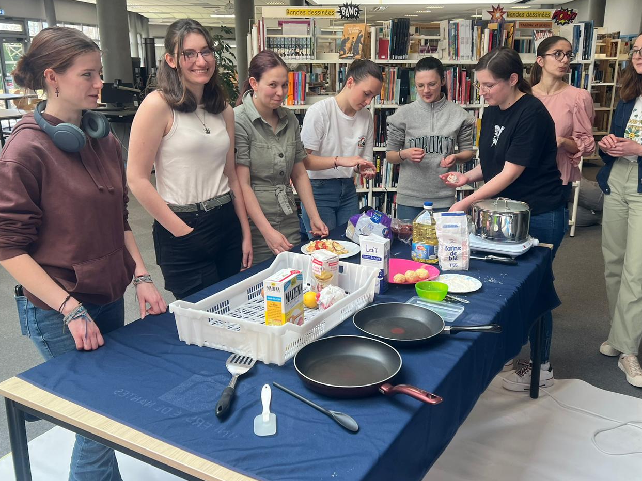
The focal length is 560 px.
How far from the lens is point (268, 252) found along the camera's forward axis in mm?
2443

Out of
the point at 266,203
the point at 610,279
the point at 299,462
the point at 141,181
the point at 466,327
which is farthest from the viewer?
the point at 610,279

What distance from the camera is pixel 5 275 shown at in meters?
4.50

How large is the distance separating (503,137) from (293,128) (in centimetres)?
94

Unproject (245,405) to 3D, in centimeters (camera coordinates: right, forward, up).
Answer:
(-16, 122, -35)

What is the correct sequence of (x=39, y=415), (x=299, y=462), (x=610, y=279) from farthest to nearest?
(x=610, y=279), (x=39, y=415), (x=299, y=462)

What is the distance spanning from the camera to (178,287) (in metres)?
2.16

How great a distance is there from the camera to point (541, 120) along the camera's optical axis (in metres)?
2.34

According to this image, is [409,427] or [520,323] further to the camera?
[520,323]

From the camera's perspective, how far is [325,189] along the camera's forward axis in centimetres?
303

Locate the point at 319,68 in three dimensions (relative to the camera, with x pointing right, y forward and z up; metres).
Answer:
(-0.02, 6.70, 2.08)

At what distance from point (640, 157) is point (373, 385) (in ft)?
6.79

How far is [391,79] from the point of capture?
4.82 meters

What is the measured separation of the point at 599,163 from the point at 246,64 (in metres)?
7.50

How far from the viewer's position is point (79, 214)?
1536 millimetres

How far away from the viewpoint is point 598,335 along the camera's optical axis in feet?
11.0

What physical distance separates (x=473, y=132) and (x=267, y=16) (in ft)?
8.92

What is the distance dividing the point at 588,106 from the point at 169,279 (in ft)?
9.68

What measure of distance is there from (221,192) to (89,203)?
0.67 m

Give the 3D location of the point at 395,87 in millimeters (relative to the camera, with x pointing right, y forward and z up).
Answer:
(656, 4833, 1341)

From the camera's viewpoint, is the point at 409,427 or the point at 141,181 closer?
the point at 409,427

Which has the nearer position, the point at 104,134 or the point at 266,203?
the point at 104,134

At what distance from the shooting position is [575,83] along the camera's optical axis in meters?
5.37
